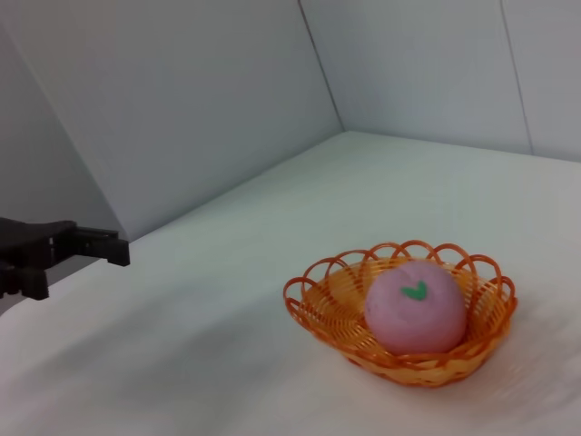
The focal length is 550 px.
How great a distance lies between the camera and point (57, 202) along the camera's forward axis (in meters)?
0.875

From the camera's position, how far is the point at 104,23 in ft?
2.482

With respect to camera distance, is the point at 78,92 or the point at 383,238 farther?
the point at 78,92

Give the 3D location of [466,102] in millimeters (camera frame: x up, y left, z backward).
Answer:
(139, -201, -655)

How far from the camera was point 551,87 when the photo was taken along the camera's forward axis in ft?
1.783

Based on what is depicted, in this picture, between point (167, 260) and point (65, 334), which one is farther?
point (167, 260)

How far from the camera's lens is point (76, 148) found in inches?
30.86

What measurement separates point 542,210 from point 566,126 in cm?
11.7

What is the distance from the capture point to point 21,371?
59.1 cm

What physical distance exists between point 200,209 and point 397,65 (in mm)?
360

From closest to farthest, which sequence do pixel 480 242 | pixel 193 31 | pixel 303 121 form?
1. pixel 480 242
2. pixel 193 31
3. pixel 303 121

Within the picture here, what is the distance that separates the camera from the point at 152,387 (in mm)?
471

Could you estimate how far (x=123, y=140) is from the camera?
0.803 meters

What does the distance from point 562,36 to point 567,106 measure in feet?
0.224

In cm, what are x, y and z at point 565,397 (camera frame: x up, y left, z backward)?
(-10.0, -15.0, -31.0)

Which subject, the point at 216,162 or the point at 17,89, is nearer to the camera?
the point at 17,89

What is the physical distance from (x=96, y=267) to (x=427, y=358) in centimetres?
59.9

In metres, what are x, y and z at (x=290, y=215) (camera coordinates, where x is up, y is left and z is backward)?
(0.004, 0.007, -0.693)

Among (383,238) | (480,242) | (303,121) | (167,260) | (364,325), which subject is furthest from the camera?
(303,121)

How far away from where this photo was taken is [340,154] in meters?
0.830

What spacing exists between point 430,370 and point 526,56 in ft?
1.217

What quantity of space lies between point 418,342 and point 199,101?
0.592 meters

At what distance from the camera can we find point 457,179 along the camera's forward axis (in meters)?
0.605
